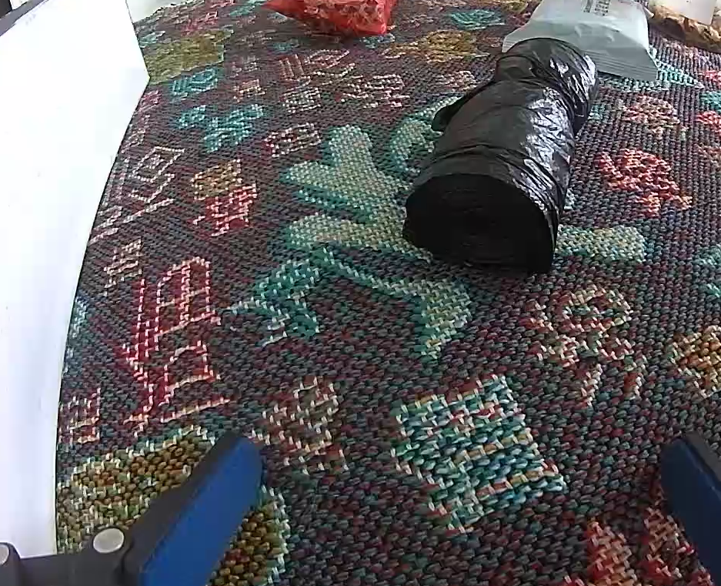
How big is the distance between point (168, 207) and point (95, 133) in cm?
7.3

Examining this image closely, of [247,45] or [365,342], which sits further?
[247,45]

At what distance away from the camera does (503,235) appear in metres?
0.130

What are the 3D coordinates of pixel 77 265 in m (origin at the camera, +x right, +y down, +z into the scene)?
(-0.121, -0.012, 0.174)

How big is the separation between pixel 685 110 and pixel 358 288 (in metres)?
0.192

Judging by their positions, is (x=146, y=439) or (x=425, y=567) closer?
(x=425, y=567)

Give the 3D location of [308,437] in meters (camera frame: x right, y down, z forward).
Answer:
(-0.014, 0.037, 0.117)

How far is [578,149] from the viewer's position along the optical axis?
0.575ft

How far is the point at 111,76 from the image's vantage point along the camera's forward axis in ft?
0.757

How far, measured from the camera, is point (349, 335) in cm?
13.5

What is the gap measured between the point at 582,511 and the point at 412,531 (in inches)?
1.56

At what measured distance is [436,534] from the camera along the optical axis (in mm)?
96

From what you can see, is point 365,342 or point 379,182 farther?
point 379,182

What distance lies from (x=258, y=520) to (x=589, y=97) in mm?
183

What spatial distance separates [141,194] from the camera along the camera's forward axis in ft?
0.660

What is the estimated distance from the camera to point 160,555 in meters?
0.069

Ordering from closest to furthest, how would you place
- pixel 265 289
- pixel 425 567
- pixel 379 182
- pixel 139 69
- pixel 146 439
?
pixel 425 567 → pixel 146 439 → pixel 265 289 → pixel 379 182 → pixel 139 69

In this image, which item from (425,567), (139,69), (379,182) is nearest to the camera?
(425,567)

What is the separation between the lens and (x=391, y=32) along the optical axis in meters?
0.279

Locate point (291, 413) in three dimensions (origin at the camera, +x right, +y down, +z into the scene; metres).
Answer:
(-0.019, 0.031, 0.122)

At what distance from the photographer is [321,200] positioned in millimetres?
173

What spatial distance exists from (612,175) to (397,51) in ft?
0.504

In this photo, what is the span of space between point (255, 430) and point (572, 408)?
0.273ft
